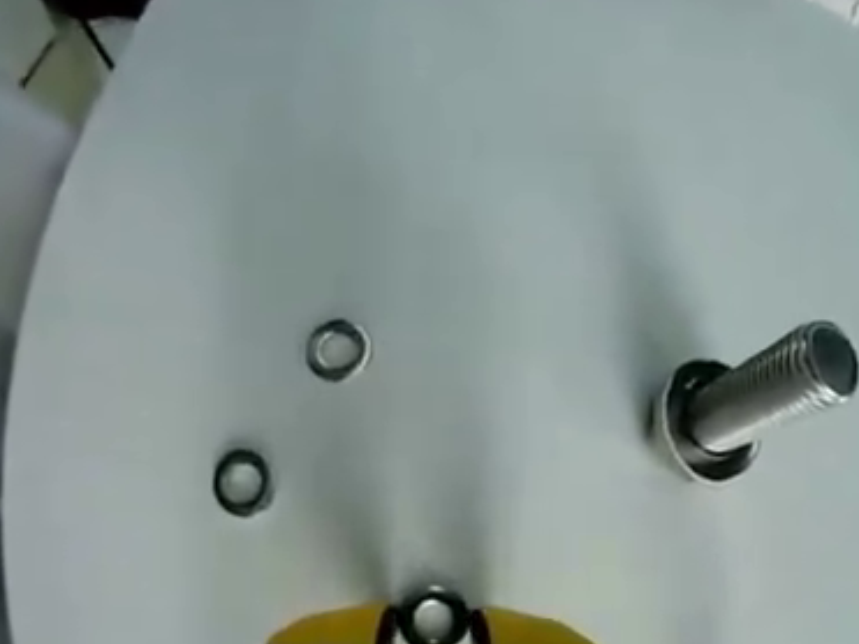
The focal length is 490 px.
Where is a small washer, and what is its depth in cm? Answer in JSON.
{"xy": [241, 478], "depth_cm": 13.1}
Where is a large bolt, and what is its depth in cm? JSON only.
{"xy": [714, 408], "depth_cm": 10.5}
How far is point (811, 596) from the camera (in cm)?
11.5
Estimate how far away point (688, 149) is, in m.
0.167
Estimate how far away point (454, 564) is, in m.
0.124
